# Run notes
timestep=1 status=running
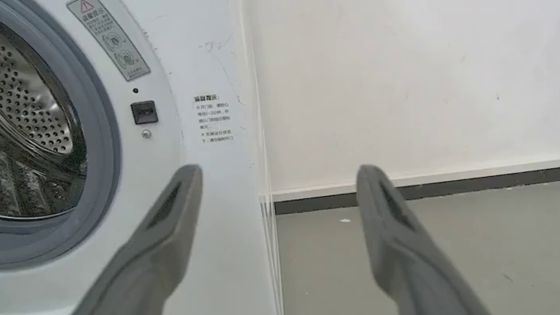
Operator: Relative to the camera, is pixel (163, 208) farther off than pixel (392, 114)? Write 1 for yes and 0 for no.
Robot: 0
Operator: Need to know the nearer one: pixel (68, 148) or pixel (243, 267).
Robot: pixel (243, 267)
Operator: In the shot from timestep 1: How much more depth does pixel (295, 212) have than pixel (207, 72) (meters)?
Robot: about 0.66 m
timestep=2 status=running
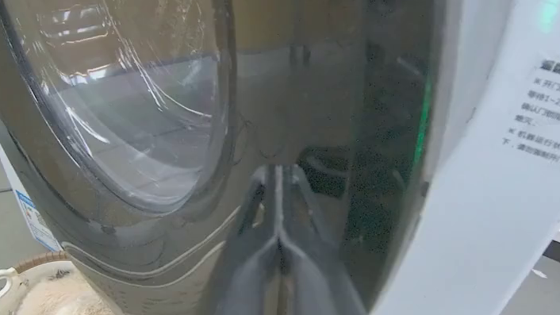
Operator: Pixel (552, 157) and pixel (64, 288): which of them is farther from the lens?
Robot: pixel (64, 288)
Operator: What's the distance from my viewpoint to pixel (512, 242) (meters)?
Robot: about 0.23 m
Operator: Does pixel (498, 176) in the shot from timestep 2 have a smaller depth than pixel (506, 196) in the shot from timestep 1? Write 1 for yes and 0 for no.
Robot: 1
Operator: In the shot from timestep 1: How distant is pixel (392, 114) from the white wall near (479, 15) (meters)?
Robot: about 0.26 m
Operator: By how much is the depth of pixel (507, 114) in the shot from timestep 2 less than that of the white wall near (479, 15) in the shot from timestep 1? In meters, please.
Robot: 0.59 m
